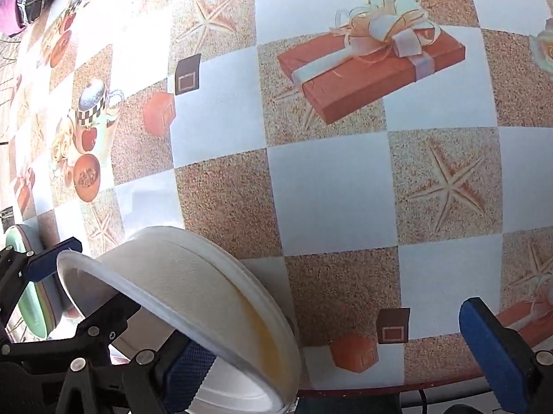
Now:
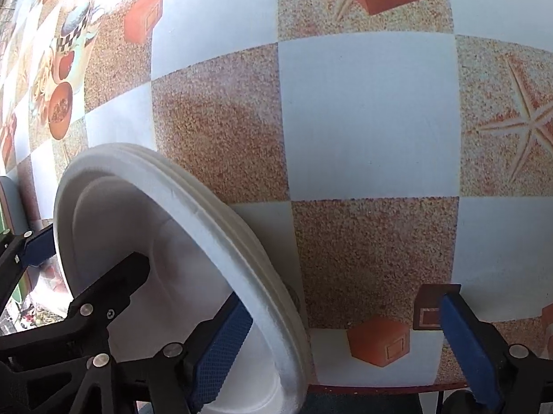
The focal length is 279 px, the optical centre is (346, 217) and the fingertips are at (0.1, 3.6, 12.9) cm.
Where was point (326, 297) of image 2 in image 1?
[312, 321]
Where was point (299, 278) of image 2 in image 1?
[292, 309]
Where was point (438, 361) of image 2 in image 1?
[403, 367]
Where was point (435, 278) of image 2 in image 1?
[389, 304]
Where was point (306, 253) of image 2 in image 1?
[296, 291]
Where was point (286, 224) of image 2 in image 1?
[281, 272]
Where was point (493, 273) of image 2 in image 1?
[435, 298]
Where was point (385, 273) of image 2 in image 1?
[353, 302]
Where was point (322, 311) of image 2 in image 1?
[310, 332]
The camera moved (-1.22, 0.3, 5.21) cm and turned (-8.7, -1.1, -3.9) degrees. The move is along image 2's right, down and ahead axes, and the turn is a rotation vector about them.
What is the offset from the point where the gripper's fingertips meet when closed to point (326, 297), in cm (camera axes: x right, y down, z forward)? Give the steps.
Same point in image 1: (312, 321)
Lens distortion: too large to triangulate
Depth by eye ~ 12.4 cm
Right of the camera = (x - centre x) * depth / focal length = (326 - 346) * 12.4 / 279 = -0.9 cm
Down from the camera = (y - centre y) * depth / focal length = (297 - 217) * 12.4 / 279 = 3.6 cm
From the fingertips = (right, down, depth) - fingertips = (-0.9, 3.6, 12.4) - (0.1, 3.6, 12.9) = (-1.0, 0.0, -0.5) cm
Would closing now pinch that exact spot? yes
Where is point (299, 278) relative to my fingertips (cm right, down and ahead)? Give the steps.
Same point in image 1: (292, 309)
Lens distortion: too large to triangulate
Depth by eye ~ 12.3 cm
Right of the camera = (x - centre x) * depth / focal length = (299 - 346) * 12.3 / 279 = -2.1 cm
Down from the camera = (y - centre y) * depth / focal length = (278 - 217) * 12.3 / 279 = 2.7 cm
From the fingertips = (right, down, depth) - fingertips = (-2.1, 2.7, 12.3) - (0.1, 3.6, 12.9) = (-2.2, -0.9, -0.6) cm
Would closing now pinch that exact spot? maybe
